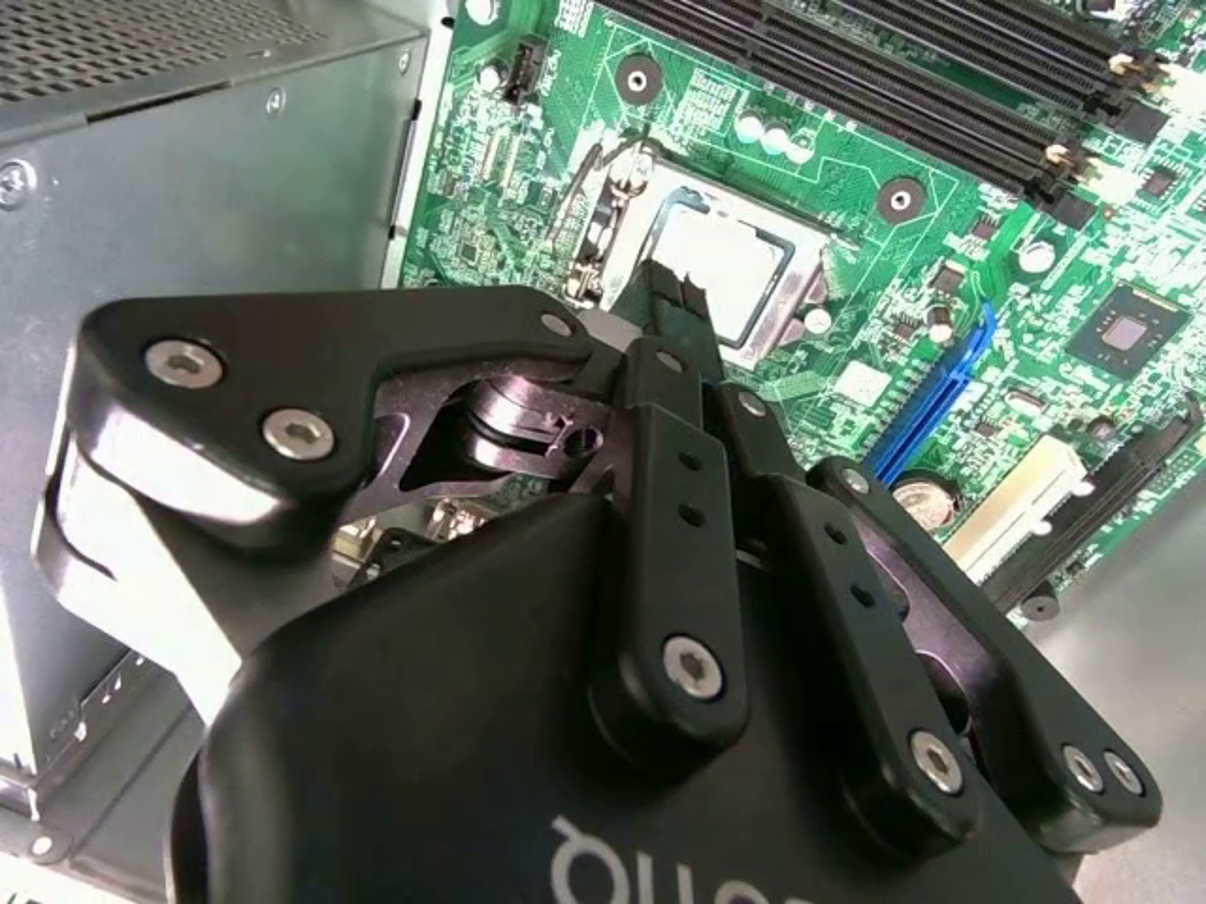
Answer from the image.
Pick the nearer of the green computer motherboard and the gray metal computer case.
The gray metal computer case
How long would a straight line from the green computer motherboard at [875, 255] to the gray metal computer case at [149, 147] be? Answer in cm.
17.1 centimeters
